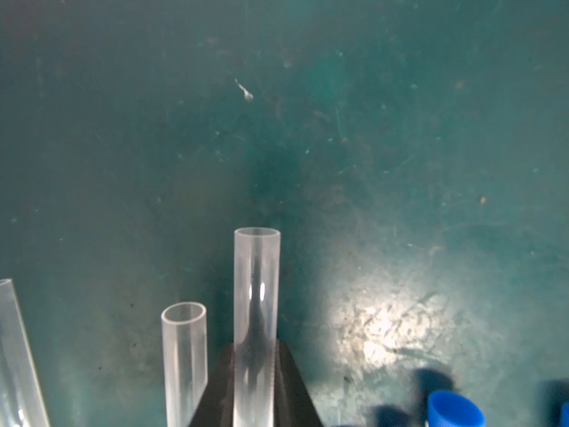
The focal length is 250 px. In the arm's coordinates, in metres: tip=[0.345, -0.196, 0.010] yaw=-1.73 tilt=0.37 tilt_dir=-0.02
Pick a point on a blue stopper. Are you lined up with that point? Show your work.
Blue stopper: at (456, 420)
Spot straight below the gripper: (254, 362)
Offset right in the picture ~ 0.066 m
Offset up in the picture ~ -0.010 m
Picture right, in the arm's axes = (cos(yaw), sin(yaw)) = (cos(-1.73), sin(-1.73)) = (-0.159, -0.987)
Picture up, in the arm's axes = (-sin(yaw), cos(yaw)) = (0.987, -0.159)
Move = offset right * picture right + offset up * picture up = 0.066 * (-0.159, -0.987) + (-0.010) * (0.987, -0.159) = (-0.020, -0.064) m
New position = tip + move = (0.345, -0.196) + (-0.020, -0.064) = (0.325, -0.260) m
Length of the move = sqrt((-0.020)**2 + (-0.064)**2) = 0.067 m
Lined up (within 0.02 m)? 0.067 >= 0.02, so no
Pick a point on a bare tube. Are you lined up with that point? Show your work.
Bare tube: at (183, 317)
Spot straight below the gripper: (254, 362)
Offset right in the picture ~ -0.024 m
Offset up in the picture ~ 0.018 m
Picture right, in the arm's axes = (cos(yaw), sin(yaw)) = (cos(-1.73), sin(-1.73)) = (-0.159, -0.987)
Picture up, in the arm's axes = (-sin(yaw), cos(yaw)) = (0.987, -0.159)
Move = offset right * picture right + offset up * picture up = -0.024 * (-0.159, -0.987) + 0.018 * (0.987, -0.159) = (0.022, 0.021) m
New position = tip + move = (0.345, -0.196) + (0.022, 0.021) = (0.367, -0.175) m
Length of the move = sqrt(0.022**2 + 0.021**2) = 0.030 m
Lined up (within 0.02 m)? 0.030 >= 0.02, so no
